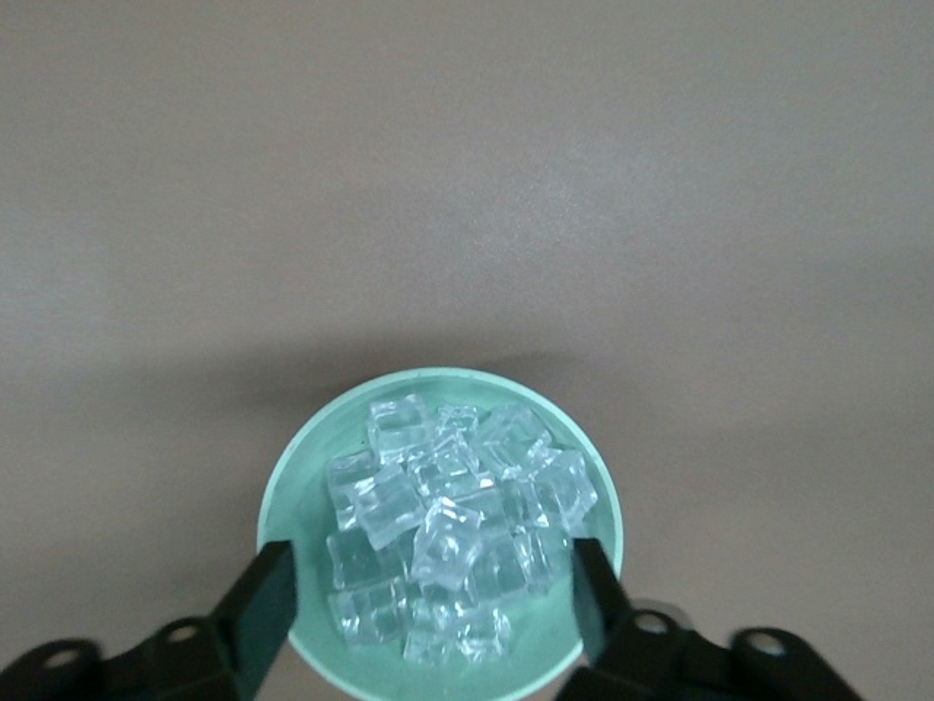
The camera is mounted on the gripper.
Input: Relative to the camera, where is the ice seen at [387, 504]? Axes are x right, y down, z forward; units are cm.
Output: (-3.3, 6.1, 22.6)
